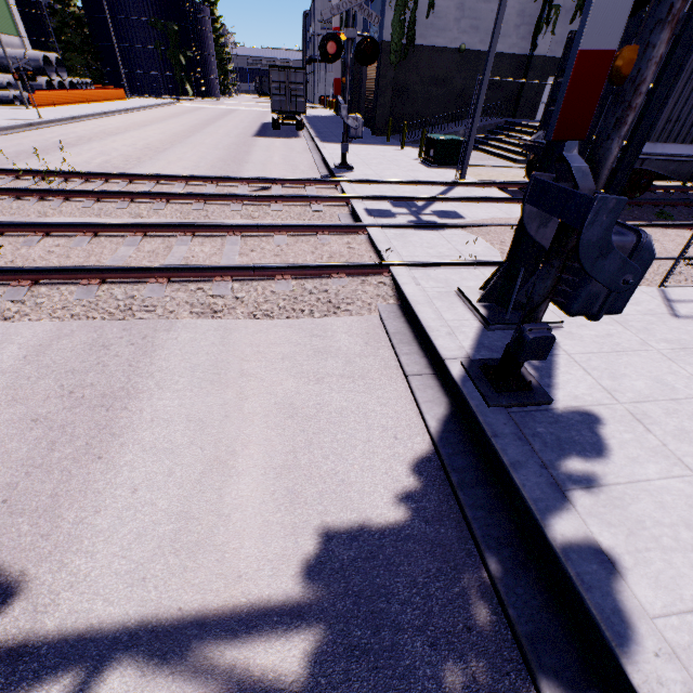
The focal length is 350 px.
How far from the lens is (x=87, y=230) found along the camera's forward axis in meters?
6.73

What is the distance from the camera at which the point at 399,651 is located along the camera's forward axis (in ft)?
6.80

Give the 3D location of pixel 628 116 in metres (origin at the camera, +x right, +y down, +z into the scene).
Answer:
(1.80, -1.46, 2.21)

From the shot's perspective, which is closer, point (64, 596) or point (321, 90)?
point (64, 596)

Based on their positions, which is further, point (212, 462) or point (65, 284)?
point (65, 284)

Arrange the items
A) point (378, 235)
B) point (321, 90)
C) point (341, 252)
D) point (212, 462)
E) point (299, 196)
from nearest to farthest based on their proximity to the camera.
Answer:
point (212, 462), point (341, 252), point (378, 235), point (299, 196), point (321, 90)

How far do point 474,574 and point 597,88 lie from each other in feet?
10.7

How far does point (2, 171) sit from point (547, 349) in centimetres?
1412

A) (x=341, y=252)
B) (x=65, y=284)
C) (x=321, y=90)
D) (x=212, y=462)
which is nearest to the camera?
(x=212, y=462)

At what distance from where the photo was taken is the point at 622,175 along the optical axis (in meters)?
3.68

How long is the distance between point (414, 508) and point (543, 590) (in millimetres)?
960

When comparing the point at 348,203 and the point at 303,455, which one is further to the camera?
the point at 348,203

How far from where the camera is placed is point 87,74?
2032 inches

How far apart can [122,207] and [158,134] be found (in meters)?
15.5

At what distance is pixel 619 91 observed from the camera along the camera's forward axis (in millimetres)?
2176

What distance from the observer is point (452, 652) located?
6.83 feet

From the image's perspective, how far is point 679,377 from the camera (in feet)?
13.0

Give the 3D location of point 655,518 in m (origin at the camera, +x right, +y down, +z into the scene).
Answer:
(2.29, 1.27, 2.56)

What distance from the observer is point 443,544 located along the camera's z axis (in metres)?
2.58

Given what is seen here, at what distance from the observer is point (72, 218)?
7.82 metres

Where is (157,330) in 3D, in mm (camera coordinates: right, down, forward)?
(-2477, -206, 4543)

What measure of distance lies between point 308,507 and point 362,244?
18.3ft

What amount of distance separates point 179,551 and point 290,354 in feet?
7.70
